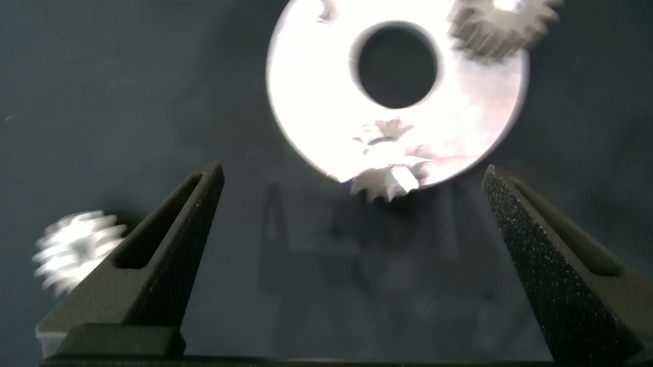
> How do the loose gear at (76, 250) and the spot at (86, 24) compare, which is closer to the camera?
loose gear at (76, 250)
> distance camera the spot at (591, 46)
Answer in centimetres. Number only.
18
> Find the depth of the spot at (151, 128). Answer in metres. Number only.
0.20
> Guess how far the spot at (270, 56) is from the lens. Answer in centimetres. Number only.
19
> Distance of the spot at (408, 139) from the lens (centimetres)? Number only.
18
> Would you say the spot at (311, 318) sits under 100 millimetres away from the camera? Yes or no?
No
